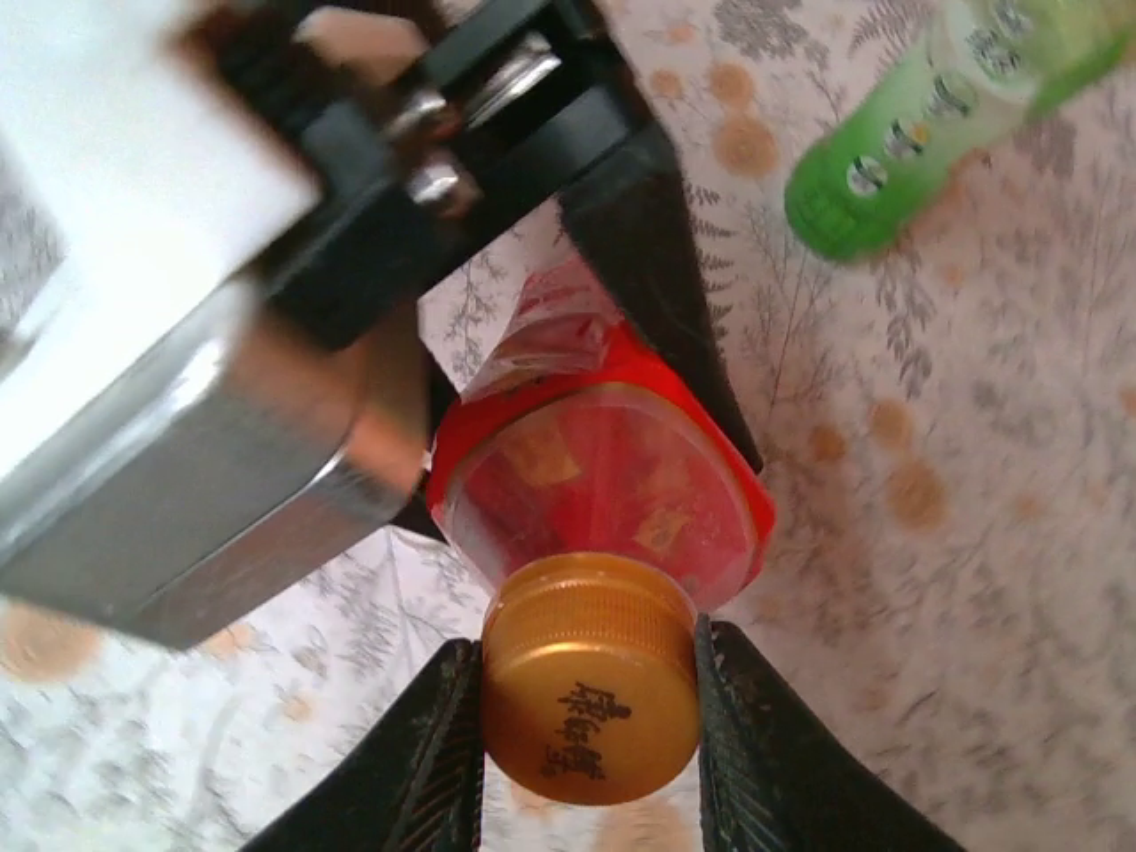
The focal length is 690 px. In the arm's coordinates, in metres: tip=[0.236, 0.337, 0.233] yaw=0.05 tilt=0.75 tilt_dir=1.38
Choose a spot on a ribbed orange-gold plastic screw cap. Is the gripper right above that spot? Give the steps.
Ribbed orange-gold plastic screw cap: pixel (590, 693)
Where the gripper would land: (473, 629)
Offset right in the image ~ -0.002 m
Offset up in the image ~ -0.003 m
Image right, in the arm's axes = (cos(yaw), sin(yaw)) = (cos(0.05), sin(0.05)) = (0.999, 0.050)
Image up, in the arm's axes = (-sin(yaw), cos(yaw)) = (-0.050, 0.999)
Move = offset right * image right + offset up * image up = -0.002 * (0.999, 0.050) + (-0.003) * (-0.050, 0.999) = (-0.002, -0.003) m
Goal = tip + move = (0.236, 0.337) + (-0.002, -0.003) = (0.234, 0.334) m
Length of the move = sqrt((-0.002)**2 + (-0.003)**2) = 0.004 m
Lined up (within 0.02 m)? 0.004 < 0.02, so yes
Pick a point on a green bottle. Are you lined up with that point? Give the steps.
Green bottle: pixel (991, 63)
Where the gripper would land: (473, 629)
Offset right in the image ~ 0.168 m
Offset up in the image ~ 0.194 m
Image right, in the arm's axes = (cos(yaw), sin(yaw)) = (cos(0.05), sin(0.05)) = (0.999, 0.050)
Image up, in the arm's axes = (-sin(yaw), cos(yaw)) = (-0.050, 0.999)
Move = offset right * image right + offset up * image up = 0.168 * (0.999, 0.050) + 0.194 * (-0.050, 0.999) = (0.158, 0.202) m
Goal = tip + move = (0.236, 0.337) + (0.158, 0.202) = (0.394, 0.539) m
Length of the move = sqrt(0.158**2 + 0.202**2) = 0.256 m
Lined up (within 0.02 m)? 0.256 >= 0.02, so no
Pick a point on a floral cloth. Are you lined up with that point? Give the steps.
Floral cloth: pixel (936, 394)
Where the gripper would land: (473, 629)
Offset right in the image ~ 0.249 m
Offset up in the image ~ 0.120 m
Image right, in the arm's axes = (cos(yaw), sin(yaw)) = (cos(0.05), sin(0.05)) = (0.999, 0.050)
Image up, in the arm's axes = (-sin(yaw), cos(yaw)) = (-0.050, 0.999)
Move = offset right * image right + offset up * image up = 0.249 * (0.999, 0.050) + 0.120 * (-0.050, 0.999) = (0.243, 0.132) m
Goal = tip + move = (0.236, 0.337) + (0.243, 0.132) = (0.479, 0.469) m
Length of the move = sqrt(0.243**2 + 0.132**2) = 0.277 m
Lined up (within 0.02 m)? 0.277 >= 0.02, so no
